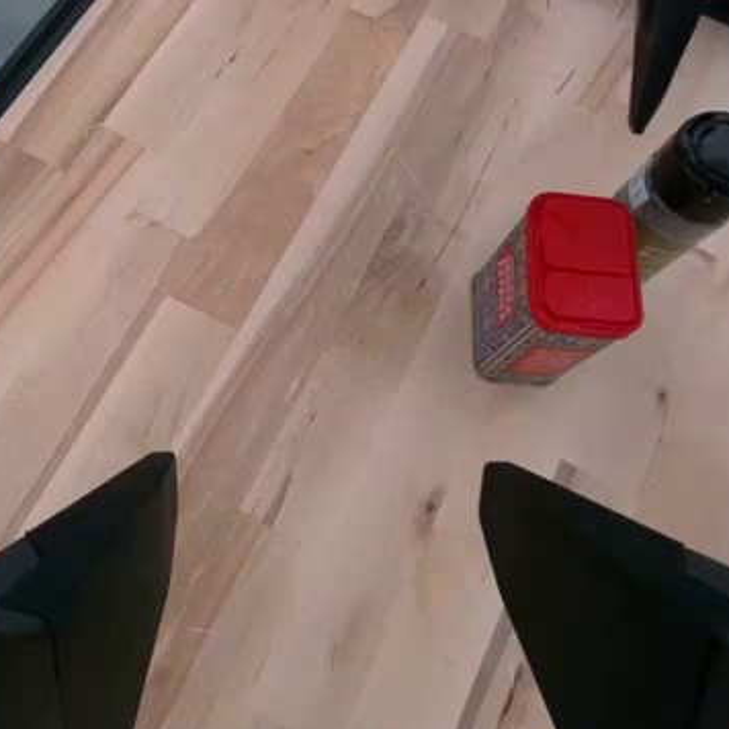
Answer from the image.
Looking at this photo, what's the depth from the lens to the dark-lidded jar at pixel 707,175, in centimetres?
27.4 cm
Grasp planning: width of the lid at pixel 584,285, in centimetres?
4.6 cm
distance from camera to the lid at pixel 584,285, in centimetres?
28.0 cm
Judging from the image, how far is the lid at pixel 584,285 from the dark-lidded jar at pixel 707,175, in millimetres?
67 mm
